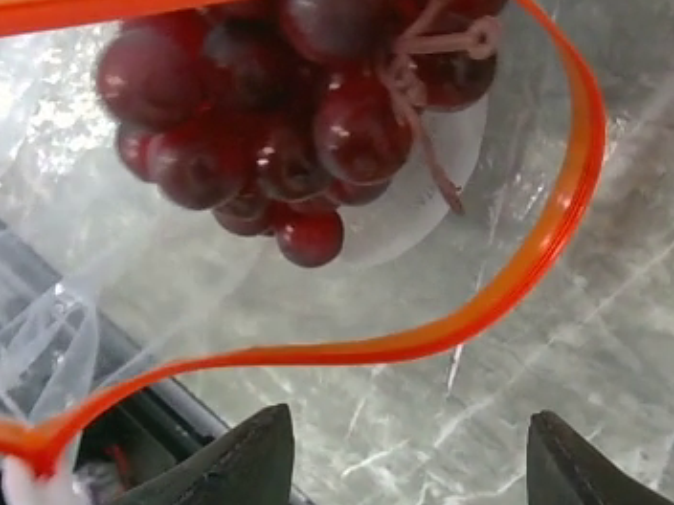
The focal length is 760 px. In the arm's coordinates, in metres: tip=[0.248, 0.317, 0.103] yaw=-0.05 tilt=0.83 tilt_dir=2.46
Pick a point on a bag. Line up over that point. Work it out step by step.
Bag: at (246, 155)
Where the gripper would land: (631, 299)
Offset right in the image: about -0.050 m
Offset up in the image: about 0.047 m
Image right, in the arm's axes = (cos(yaw), sin(yaw)) = (cos(-0.05), sin(-0.05)) = (0.999, -0.050)
Image up, in the arm's axes = (-sin(yaw), cos(yaw)) = (0.050, 0.999)
Move = offset right * image right + offset up * image up = -0.050 * (0.999, -0.050) + 0.047 * (0.050, 0.999) = (-0.048, 0.049) m
New position = tip + move = (0.248, 0.317) + (-0.048, 0.049) = (0.200, 0.366) m
Length of the move = sqrt((-0.048)^2 + 0.049^2) = 0.069 m
Lined up already (within 0.02 m)? 0.069 >= 0.02, so no
